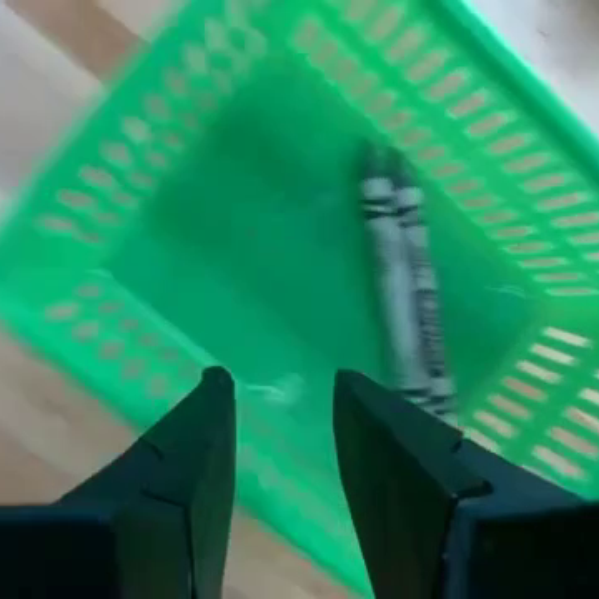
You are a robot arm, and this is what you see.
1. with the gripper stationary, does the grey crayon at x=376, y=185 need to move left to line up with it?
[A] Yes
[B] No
A
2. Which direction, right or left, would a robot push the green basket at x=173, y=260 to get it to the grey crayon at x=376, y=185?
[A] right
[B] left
A
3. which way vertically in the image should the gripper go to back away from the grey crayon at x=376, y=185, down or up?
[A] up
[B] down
B
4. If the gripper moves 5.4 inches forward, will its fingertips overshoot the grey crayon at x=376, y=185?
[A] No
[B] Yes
B
